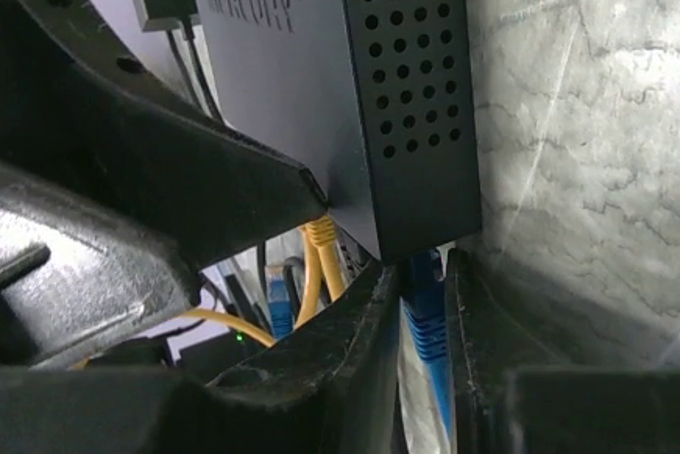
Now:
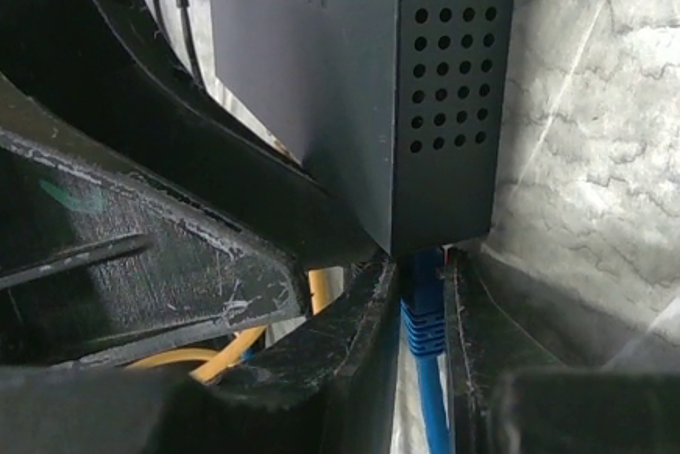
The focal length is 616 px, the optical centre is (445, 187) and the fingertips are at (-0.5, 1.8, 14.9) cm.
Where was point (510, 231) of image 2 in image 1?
[516, 256]
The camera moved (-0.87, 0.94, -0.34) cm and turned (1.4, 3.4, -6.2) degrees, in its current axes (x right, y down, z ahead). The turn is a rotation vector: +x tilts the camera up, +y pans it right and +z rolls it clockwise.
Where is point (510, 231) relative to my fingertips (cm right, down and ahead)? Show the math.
Same point in image 1: (516, 256)
Lens distortion: small
With the camera's turn undone = (516, 256) rotated by (-1.4, -3.4, 6.2) degrees = (471, 276)
Parallax in y = 276 − 231 = 45 px
Pixels from centre = 276 − 187 = 89 px
Depth = (focal length × move down − pixels from centre × move ahead) / parallax = (616 × 0.94 − 89 × (-0.34)) / 45 = (579.04 − (-30.26)) / 45 = 609.3 / 45 = 13.5 cm
Right of the camera = (x − centre x) × depth / focal length = (510 − 445) × 13.5 / 616 = 1.4 cm
Down from the camera = (y − centre y) × depth / focal length = (231 − 187) × 13.5 / 616 = 1.0 cm
Offset = (right, down, depth) − fingertips = (1.4, 1.0, 13.5) − (-0.5, 1.8, 14.9) = (1.9, -0.8, -1.4) cm
Is that point where the fingertips would close? maybe
